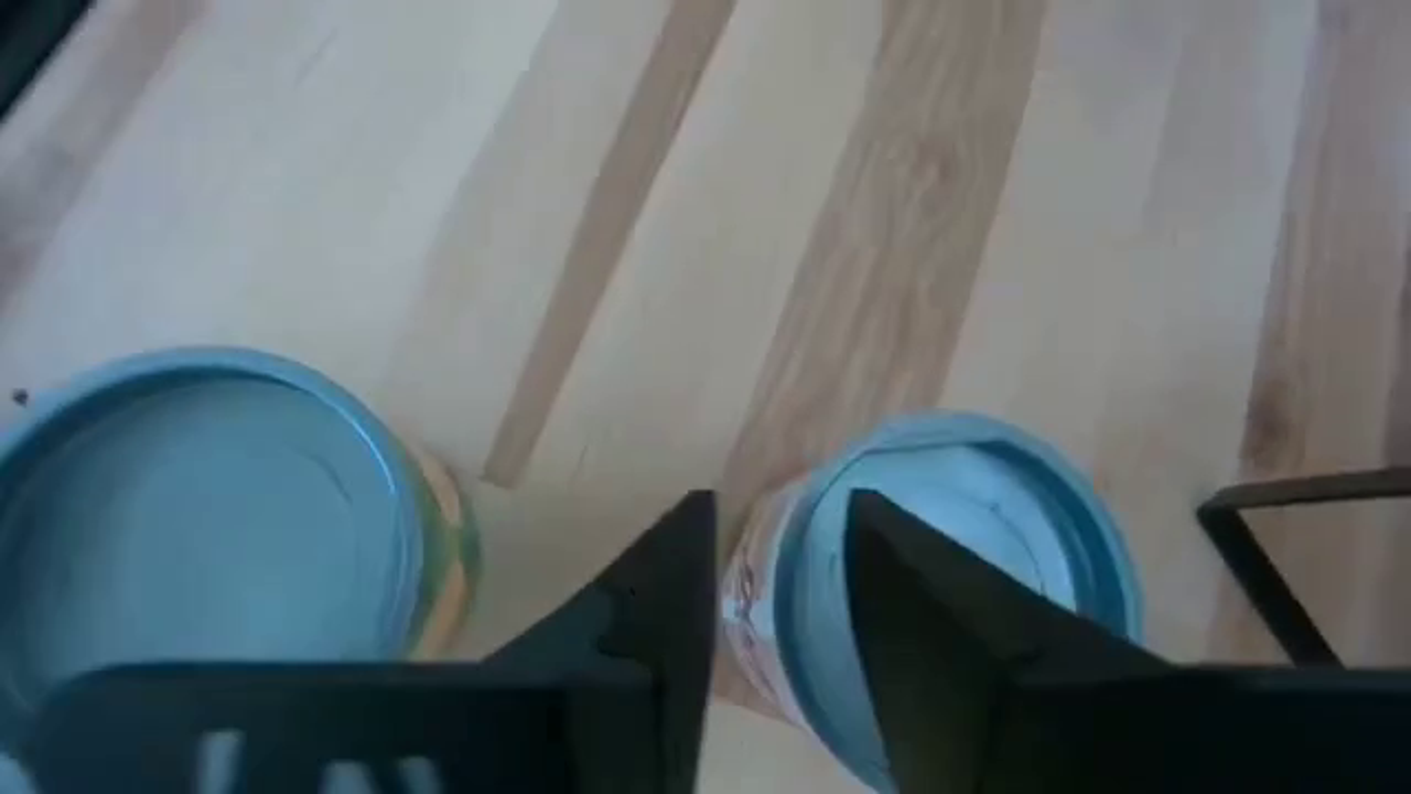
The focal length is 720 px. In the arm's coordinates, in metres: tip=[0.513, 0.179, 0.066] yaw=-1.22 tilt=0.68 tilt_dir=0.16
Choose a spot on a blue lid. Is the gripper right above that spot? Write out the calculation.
Blue lid: at (997, 512)
Spot straight below the gripper: (781, 525)
Offset right in the image ≈ 0.035 m
Offset up in the image ≈ 0.002 m
Image right, in the arm's axes = (cos(yaw), sin(yaw)) = (cos(-1.22), sin(-1.22)) = (0.344, -0.939)
Image up, in the arm's axes = (-sin(yaw), cos(yaw)) = (0.939, 0.344)
Move = offset right · image right + offset up · image up = 0.035 · (0.344, -0.939) + 0.002 · (0.939, 0.344) = (0.014, -0.032) m
New position = tip + move = (0.513, 0.179) + (0.014, -0.032) = (0.527, 0.147) m
Distance to move = √(0.014² + (-0.032)²) = 0.035 m
Lined up (within 0.02 m)? 0.035 ≥ 0.02, so no
